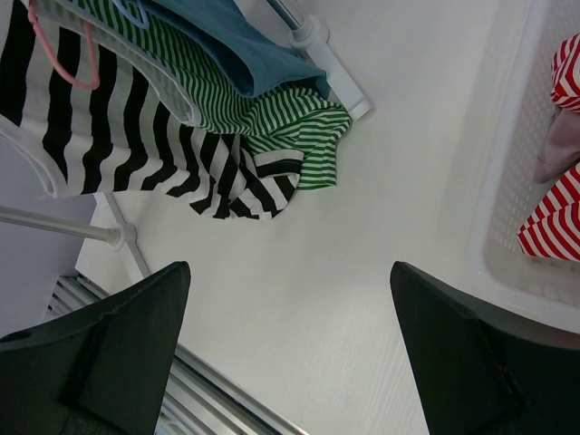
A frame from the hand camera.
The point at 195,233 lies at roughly 0.611 meters from the camera.
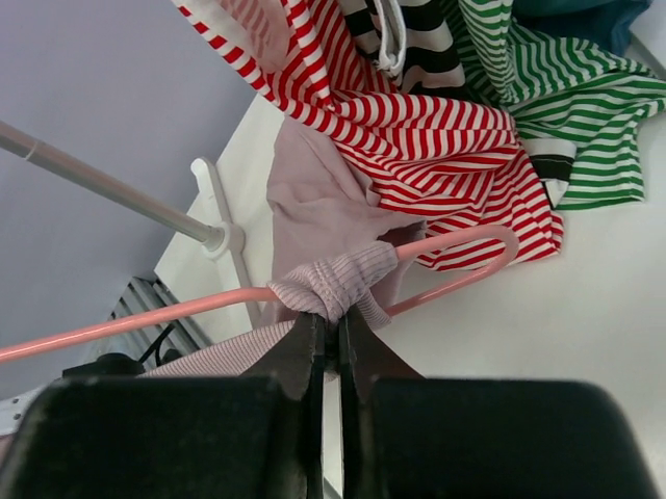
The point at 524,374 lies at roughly 0.304 meters from the camera.
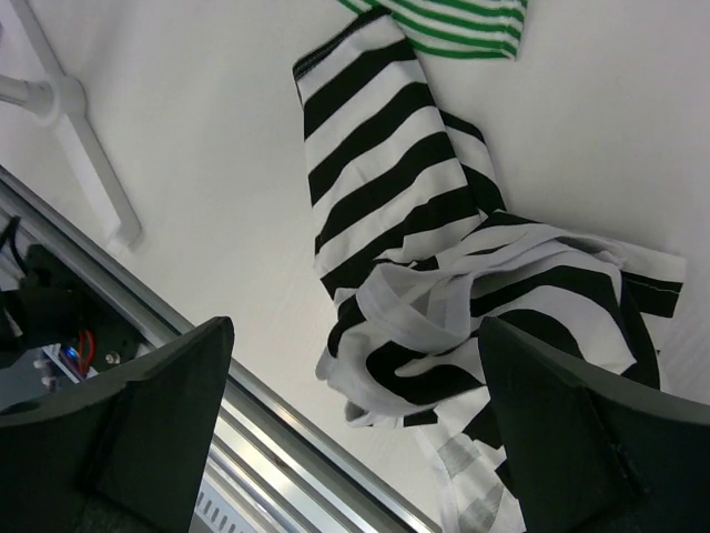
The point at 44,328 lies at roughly 0.429 meters from the camera.
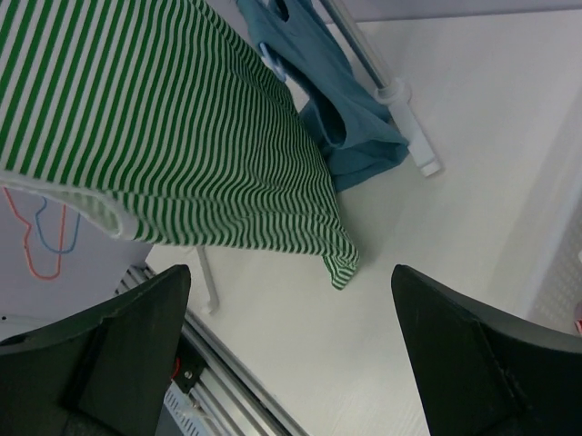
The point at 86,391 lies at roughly 0.074 meters from the camera.
